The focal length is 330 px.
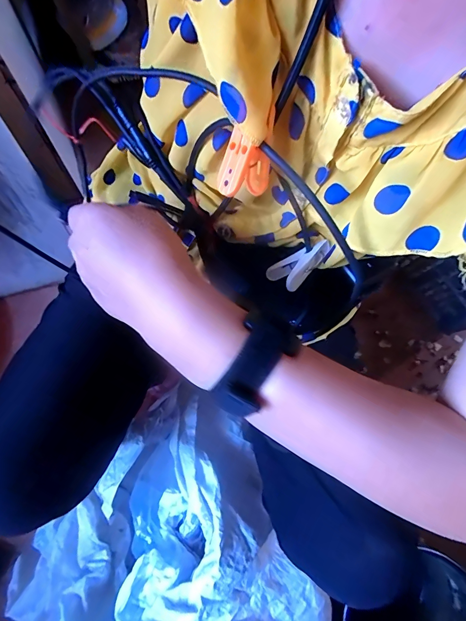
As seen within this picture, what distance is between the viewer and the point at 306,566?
301 millimetres

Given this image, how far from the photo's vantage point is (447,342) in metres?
0.77

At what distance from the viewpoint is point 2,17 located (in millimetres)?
602

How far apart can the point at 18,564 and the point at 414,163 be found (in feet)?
2.57

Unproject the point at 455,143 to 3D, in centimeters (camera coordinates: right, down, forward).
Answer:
(11.4, -8.5, 16.7)

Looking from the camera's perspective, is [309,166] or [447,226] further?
[309,166]

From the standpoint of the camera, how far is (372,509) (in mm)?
295

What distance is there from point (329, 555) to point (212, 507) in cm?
17.5

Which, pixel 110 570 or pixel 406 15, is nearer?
pixel 406 15

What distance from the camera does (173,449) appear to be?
459mm

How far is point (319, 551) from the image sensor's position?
297mm

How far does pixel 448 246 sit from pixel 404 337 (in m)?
0.67

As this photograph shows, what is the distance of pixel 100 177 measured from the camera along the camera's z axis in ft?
1.28

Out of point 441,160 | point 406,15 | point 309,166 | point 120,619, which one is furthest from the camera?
point 120,619

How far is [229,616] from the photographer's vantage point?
1.455 feet

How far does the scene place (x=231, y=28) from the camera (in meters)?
0.15

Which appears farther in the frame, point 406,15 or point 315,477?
point 315,477

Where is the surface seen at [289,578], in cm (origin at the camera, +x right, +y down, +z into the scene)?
(8.5, 40.5, 49.4)

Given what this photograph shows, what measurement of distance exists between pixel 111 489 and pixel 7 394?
0.772 feet

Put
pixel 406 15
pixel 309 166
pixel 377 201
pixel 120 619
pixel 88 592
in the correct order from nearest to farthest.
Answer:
pixel 406 15
pixel 377 201
pixel 309 166
pixel 120 619
pixel 88 592

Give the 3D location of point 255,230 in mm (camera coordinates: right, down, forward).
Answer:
(19, -70, 285)

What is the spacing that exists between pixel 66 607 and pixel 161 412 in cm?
30.0

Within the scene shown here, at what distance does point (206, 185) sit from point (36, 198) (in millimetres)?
494
